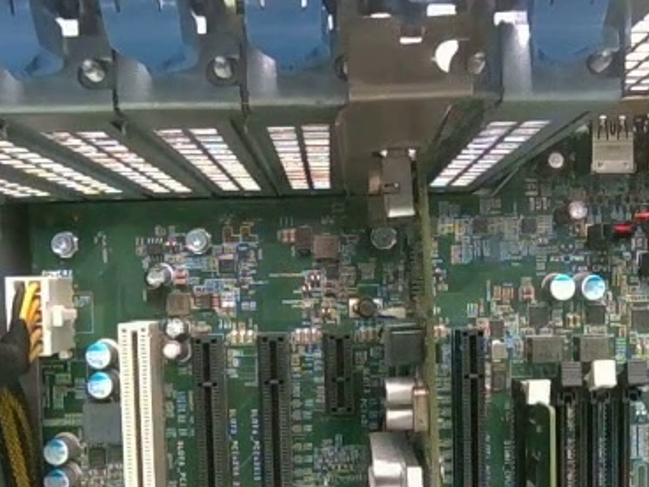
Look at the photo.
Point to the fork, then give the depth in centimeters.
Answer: Fork not found
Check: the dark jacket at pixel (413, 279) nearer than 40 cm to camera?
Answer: Not visible
